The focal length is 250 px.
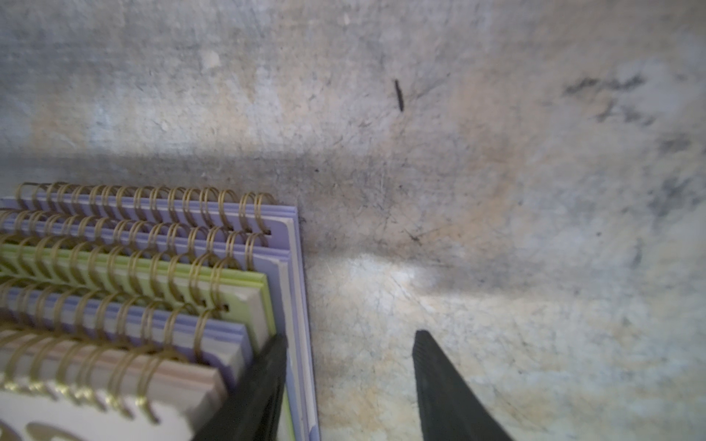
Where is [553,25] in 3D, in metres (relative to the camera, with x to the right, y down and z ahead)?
(0.062, -0.051, 0.073)

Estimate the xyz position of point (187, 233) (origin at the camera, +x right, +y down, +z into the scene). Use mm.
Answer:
(-62, 8, 97)

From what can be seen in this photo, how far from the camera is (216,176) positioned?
11.0cm

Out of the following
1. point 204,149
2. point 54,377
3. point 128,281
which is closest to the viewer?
point 54,377

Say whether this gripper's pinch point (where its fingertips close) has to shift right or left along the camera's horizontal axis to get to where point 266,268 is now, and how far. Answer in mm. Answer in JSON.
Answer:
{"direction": "left", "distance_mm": 28}

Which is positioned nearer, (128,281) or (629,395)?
(128,281)

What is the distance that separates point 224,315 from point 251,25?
0.092 metres

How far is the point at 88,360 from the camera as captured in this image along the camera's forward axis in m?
0.065

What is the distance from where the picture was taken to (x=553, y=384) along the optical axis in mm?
119

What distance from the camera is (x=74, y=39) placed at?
0.327ft

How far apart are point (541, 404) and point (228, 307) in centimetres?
15.7

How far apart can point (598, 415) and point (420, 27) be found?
183 millimetres

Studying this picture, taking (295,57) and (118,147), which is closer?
(295,57)

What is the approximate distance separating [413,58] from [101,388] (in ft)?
0.403

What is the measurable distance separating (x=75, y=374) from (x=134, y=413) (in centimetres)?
1.9

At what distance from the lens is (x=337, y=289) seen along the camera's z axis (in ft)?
0.397

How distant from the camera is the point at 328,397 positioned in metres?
0.153

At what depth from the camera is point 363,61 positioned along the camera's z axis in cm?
8.5

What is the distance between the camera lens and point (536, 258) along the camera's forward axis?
9.9 centimetres

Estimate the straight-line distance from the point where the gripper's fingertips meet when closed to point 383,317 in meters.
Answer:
0.033

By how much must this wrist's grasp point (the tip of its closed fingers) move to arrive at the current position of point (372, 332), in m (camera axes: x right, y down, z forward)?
(0.014, 0.007, 0.032)

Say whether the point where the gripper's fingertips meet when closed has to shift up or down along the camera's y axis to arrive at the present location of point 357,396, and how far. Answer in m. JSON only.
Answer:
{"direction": "down", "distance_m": 0.053}

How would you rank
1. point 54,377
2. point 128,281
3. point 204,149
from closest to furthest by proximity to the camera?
1. point 54,377
2. point 128,281
3. point 204,149

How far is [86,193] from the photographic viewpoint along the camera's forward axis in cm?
11.3

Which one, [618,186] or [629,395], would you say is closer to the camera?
[618,186]

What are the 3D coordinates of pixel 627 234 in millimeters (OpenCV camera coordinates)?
(103, 8, 89)

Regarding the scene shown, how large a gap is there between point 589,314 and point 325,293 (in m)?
0.113
